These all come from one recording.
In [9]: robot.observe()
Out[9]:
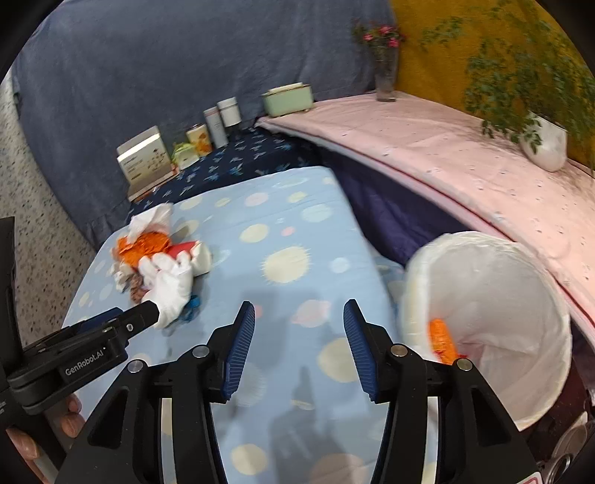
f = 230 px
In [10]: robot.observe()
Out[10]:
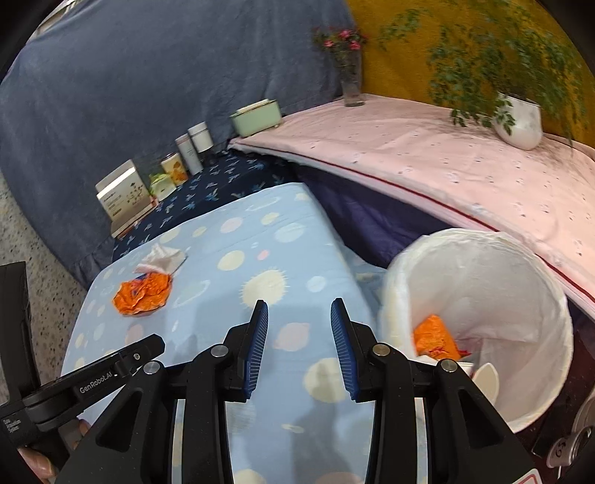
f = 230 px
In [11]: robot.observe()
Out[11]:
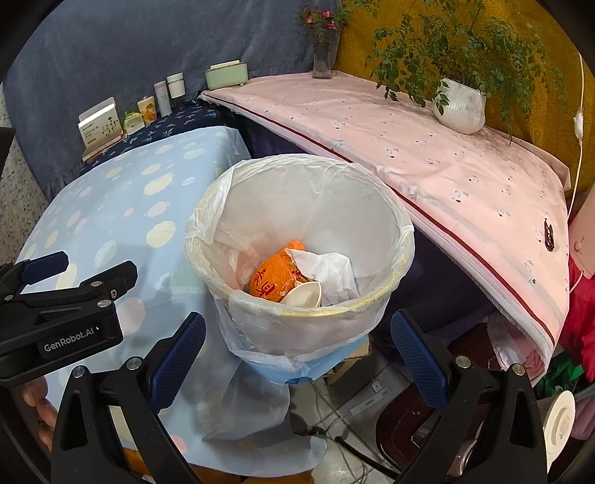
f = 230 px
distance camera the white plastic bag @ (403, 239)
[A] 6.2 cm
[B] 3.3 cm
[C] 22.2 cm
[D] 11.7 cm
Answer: C
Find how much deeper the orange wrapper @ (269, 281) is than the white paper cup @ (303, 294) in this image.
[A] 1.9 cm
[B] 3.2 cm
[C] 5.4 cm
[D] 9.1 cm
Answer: C
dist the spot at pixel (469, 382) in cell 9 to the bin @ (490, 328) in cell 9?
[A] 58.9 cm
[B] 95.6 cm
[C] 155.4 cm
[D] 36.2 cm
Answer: D
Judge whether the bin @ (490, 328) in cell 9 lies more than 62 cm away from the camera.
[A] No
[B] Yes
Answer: A
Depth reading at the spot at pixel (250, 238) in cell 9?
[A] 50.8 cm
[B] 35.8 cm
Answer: B
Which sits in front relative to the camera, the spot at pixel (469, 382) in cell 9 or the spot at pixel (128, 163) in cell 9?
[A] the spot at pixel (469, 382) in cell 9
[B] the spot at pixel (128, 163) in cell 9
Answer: A
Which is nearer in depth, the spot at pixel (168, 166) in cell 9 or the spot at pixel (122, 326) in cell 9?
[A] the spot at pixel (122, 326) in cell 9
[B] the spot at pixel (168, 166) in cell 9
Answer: A
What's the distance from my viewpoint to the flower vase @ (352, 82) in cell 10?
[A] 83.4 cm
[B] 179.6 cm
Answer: A
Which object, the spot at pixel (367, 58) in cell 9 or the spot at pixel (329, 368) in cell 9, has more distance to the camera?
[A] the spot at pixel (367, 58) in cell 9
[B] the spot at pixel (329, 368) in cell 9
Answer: A
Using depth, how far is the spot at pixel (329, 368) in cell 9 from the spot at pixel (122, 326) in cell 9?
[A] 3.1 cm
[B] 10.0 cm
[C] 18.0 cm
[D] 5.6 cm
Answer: C
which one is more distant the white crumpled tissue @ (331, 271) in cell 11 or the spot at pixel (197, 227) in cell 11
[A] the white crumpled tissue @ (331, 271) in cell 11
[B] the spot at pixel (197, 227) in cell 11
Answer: A
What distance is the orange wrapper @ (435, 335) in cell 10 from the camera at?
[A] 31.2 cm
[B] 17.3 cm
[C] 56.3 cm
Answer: A
